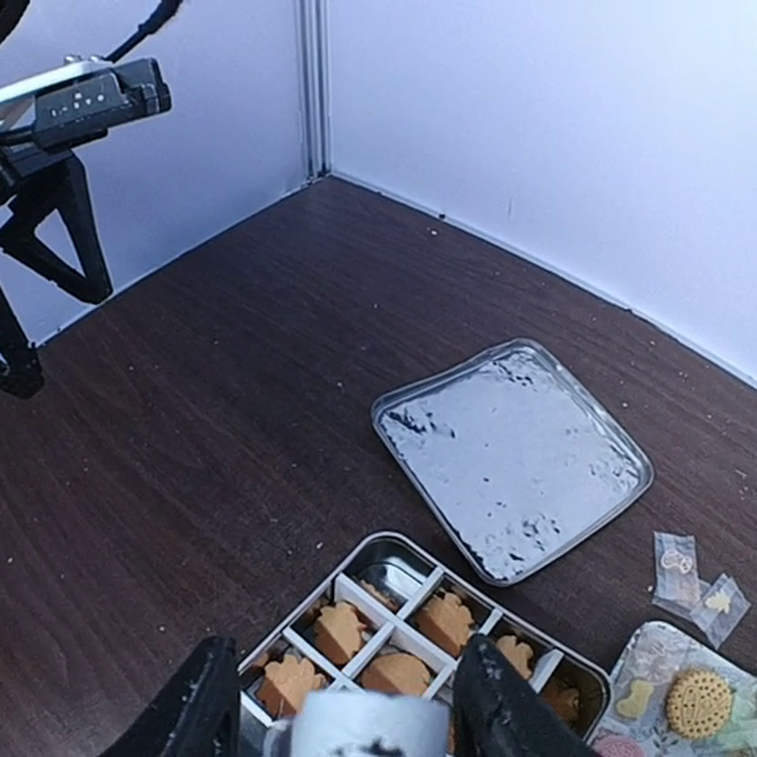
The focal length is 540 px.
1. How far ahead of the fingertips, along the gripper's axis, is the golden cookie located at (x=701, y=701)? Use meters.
around 0.080 meters
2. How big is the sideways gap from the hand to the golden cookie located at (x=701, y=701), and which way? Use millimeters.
right: 238 millimeters
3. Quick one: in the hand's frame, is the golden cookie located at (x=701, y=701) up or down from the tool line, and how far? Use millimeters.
down: 210 millimeters
